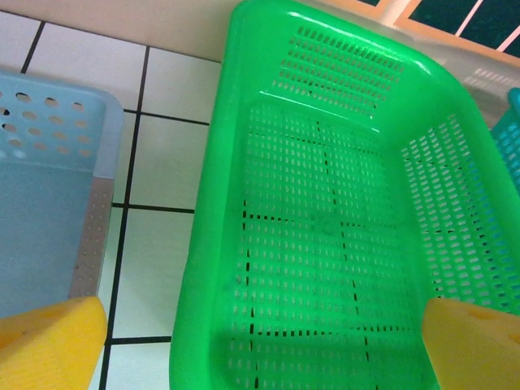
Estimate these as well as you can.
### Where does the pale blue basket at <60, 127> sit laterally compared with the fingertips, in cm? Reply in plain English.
Roughly 13.7 centimeters to the left for the pale blue basket at <60, 127>.

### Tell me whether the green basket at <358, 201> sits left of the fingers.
No.

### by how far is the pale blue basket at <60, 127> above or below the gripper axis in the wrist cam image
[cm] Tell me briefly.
1.8 centimeters up in the tool frame.

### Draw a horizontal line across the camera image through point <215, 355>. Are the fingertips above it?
Yes.

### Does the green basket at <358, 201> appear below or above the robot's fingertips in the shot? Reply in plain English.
The green basket at <358, 201> appears above the robot's fingertips in the shot.

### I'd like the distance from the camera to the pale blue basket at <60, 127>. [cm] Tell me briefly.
It's 21.7 centimeters away.

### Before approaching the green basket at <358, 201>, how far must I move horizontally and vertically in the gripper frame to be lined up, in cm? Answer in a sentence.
Move the gripper 10.3 centimeters to the right and 8.2 centimeters down.

